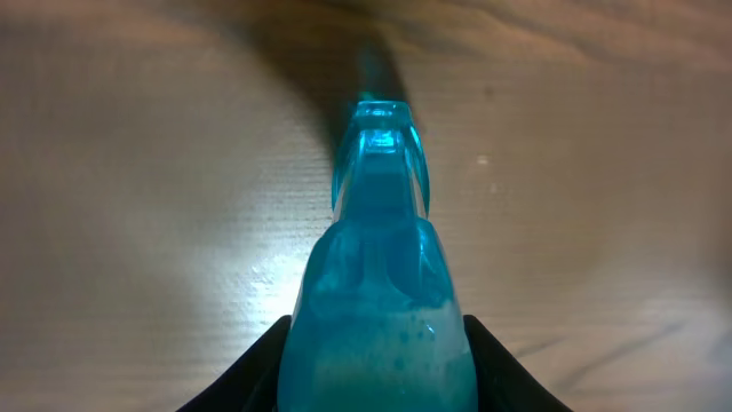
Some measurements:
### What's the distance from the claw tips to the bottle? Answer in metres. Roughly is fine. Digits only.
0.03

